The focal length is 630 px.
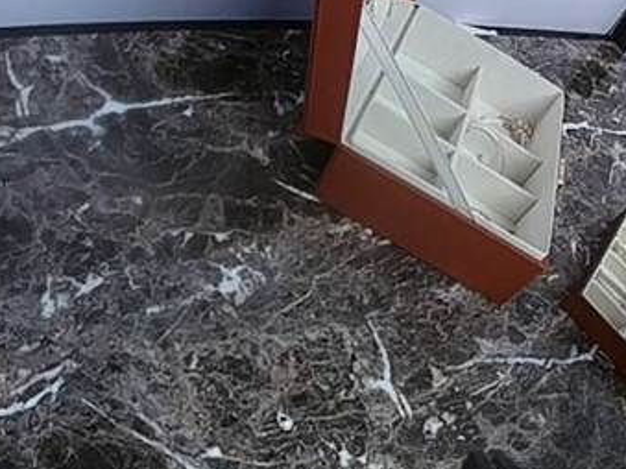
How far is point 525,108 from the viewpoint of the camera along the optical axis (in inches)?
23.29

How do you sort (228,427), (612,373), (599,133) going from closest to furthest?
1. (228,427)
2. (612,373)
3. (599,133)

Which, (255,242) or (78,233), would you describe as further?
(255,242)

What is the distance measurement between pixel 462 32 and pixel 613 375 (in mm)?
335

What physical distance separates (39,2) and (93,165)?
0.166 meters

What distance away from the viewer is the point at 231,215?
1.420 ft

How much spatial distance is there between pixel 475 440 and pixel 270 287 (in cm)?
17.3

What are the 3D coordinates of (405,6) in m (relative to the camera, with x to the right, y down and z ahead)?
(0.088, -0.206, 0.553)

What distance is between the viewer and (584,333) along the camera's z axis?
493 millimetres

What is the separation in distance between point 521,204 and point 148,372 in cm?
32.4

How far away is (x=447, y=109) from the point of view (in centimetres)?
53.5

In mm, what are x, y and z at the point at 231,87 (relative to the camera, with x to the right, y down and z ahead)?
(-65, -119, 502)

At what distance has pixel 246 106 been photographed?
1.627 ft

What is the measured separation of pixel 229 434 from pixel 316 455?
0.053 metres

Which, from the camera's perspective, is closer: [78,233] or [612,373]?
[78,233]

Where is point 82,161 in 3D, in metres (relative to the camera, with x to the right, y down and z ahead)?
(-0.157, -0.048, 0.411)

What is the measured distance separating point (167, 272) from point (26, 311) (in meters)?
0.092

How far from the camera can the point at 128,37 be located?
491 millimetres

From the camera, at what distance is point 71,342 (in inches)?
13.44

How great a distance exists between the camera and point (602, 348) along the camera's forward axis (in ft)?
1.603

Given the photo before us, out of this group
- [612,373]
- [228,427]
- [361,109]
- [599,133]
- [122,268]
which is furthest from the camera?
[599,133]

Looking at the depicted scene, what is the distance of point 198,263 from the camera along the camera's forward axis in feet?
1.322

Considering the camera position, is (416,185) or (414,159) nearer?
(416,185)
